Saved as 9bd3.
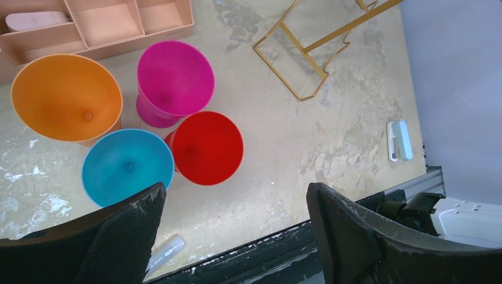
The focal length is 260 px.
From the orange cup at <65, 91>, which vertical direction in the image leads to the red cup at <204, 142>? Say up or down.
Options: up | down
down
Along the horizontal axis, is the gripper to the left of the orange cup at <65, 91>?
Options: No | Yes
No
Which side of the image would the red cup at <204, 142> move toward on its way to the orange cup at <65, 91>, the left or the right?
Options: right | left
left
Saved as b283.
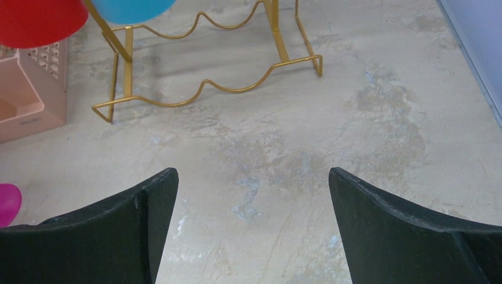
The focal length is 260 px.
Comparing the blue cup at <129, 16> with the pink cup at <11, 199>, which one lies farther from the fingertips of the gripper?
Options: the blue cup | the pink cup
the pink cup
